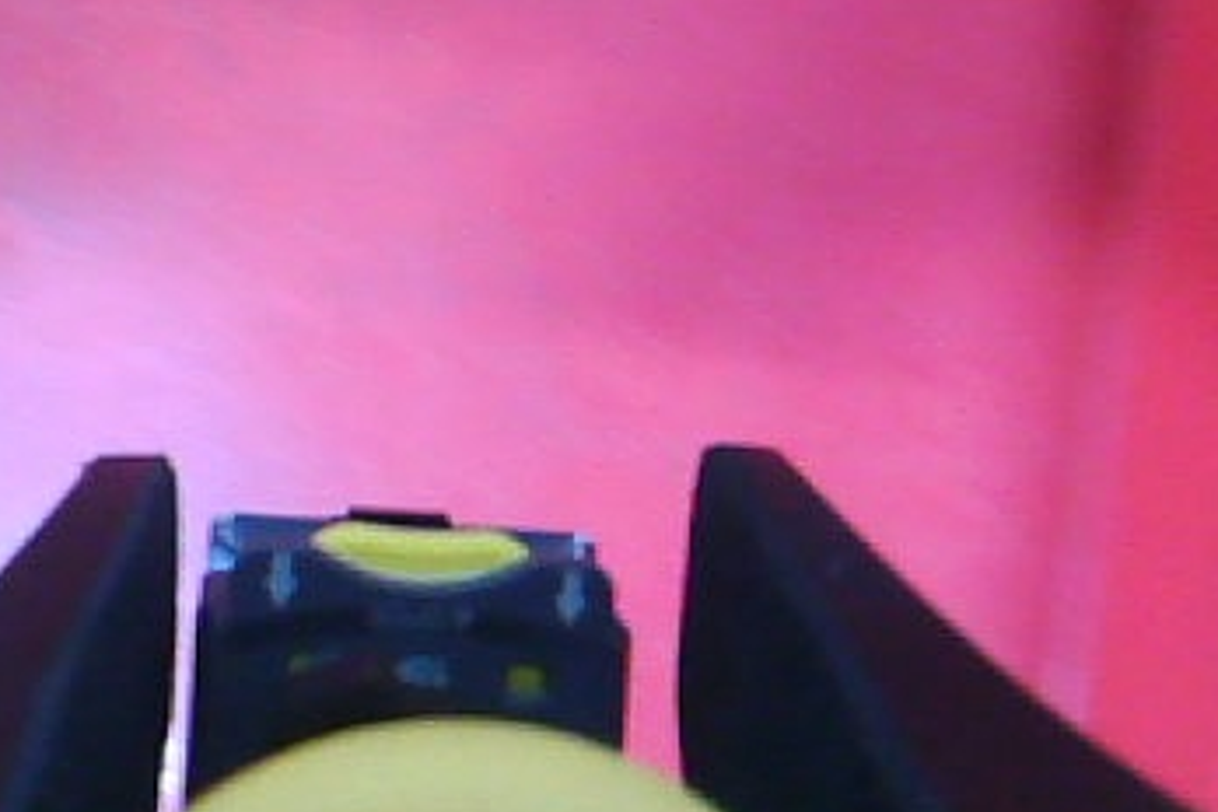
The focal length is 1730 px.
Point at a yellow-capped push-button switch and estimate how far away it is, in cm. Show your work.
Position in the image: (376, 547)
Edges: (316, 546), (525, 561)
Span in pixels = √((525 - 316)² + (561 - 546)²) = 210 px
True span ≈ 1.2 cm
Depth = focal length · true span / span in pixels = 1730 · 1.2 / 210 = 9.9 cm
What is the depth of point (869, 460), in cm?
23.3
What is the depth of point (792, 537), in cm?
10.5
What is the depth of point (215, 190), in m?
0.234
